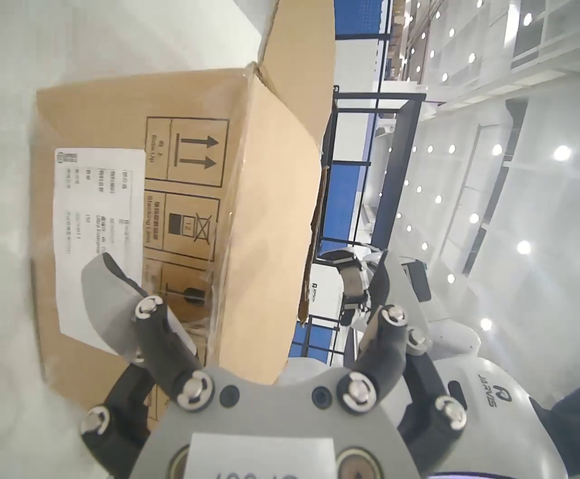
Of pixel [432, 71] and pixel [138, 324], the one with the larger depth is pixel [432, 71].
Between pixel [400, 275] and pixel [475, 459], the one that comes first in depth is pixel [400, 275].
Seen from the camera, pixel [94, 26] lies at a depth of 15.0 centimetres.
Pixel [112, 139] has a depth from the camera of 11.4 centimetres.
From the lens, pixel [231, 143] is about 10.5 centimetres away.
